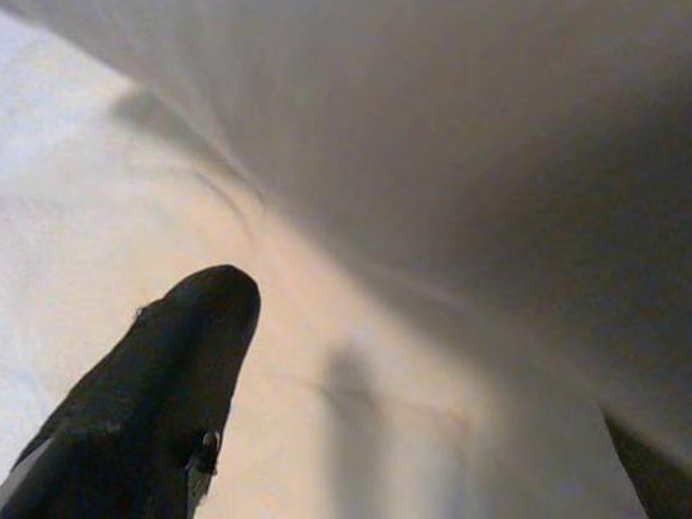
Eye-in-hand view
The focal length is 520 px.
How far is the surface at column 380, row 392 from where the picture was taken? 15.6 centimetres.
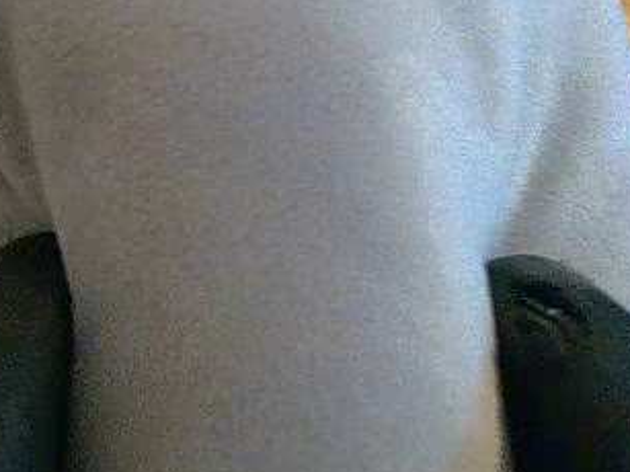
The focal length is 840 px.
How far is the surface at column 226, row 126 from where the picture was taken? 7.2 centimetres.
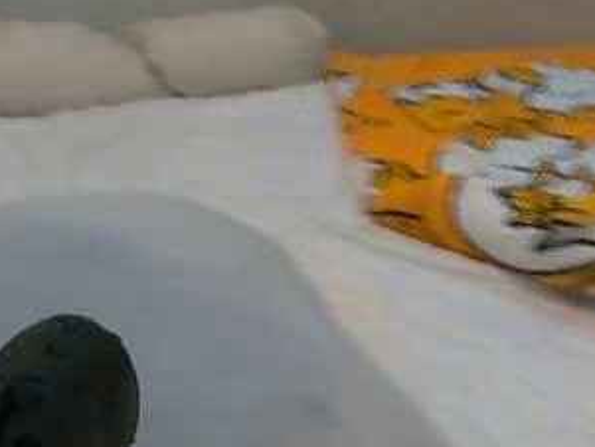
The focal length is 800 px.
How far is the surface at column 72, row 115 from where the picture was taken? 107.1 centimetres.
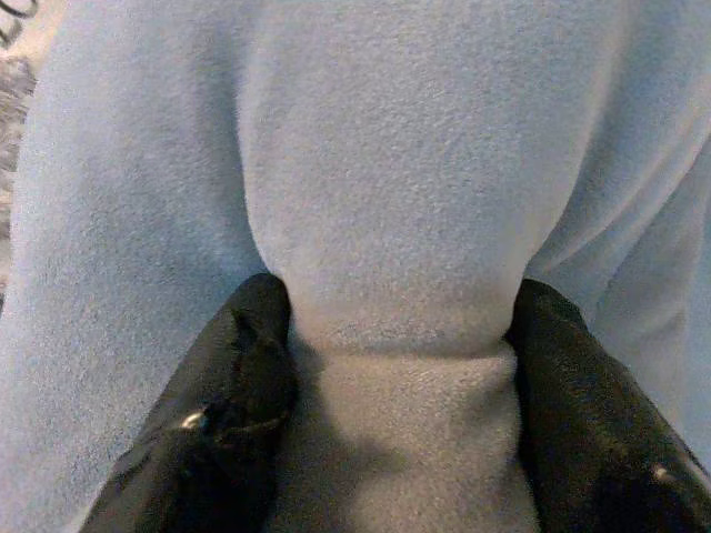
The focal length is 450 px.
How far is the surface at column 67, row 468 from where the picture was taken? 8.8 centimetres.
